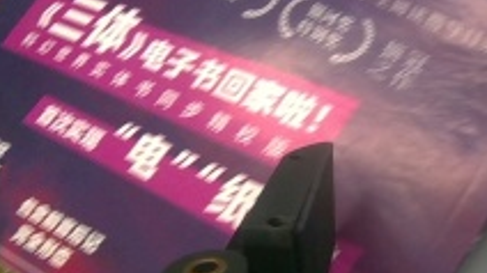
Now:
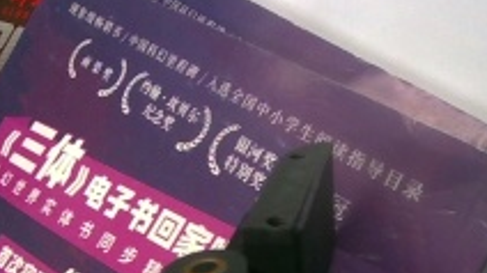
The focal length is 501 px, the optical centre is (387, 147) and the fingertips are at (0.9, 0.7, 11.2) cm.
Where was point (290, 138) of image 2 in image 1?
[366, 5]
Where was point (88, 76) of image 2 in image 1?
out of view
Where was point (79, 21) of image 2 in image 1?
out of view
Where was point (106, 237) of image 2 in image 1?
[167, 94]
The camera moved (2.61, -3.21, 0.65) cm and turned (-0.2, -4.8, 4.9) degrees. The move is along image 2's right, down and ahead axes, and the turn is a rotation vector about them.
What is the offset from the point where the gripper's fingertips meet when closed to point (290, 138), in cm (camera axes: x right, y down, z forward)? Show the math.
Match in image 1: (366, 5)
Lens distortion: small
Without the rotation = (366, 5) rotated by (0.2, 4.8, -4.9) degrees = (396, 4)
Disparity in y = 4 - 138 = -134 px
Pixels from centre = 4 - 147 = -143 px
Depth = (focal length × move down - pixels from centre × move ahead) / disparity = (501 × (-3.21) - (-143) × 0.65) / (-134) = (-1608.21 - (-92.95)) / (-134) = -1515.26 / (-134) = 11.3 cm
Right of the camera = (x - centre x) × depth / focal length = (290 - 387) × 11.3 / 501 = -2.2 cm
Down from the camera = (y - centre y) × depth / focal length = (138 - 147) × 11.3 / 501 = -0.2 cm
Offset = (right, down, depth) - fingertips = (-2.2, -0.2, 11.3) - (0.9, 0.7, 11.2) = (-3.1, -0.9, 0.1) cm
Between the fingers? maybe
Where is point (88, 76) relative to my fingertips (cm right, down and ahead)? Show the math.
Match in image 1: out of view, so can't triangulate
Depth ≈ 15.9 cm
Right of the camera = (x - centre x) × depth / focal length = (88 - 387) × 15.9 / 501 = -9.5 cm
Down from the camera = (y - centre y) × depth / focal length = (76 - 147) × 15.9 / 501 = -2.3 cm
Offset = (right, down, depth) - fingertips = (-9.5, -2.3, 15.9) - (0.9, 0.7, 11.2) = (-10.4, -3.0, 4.7) cm
Between the fingers? no
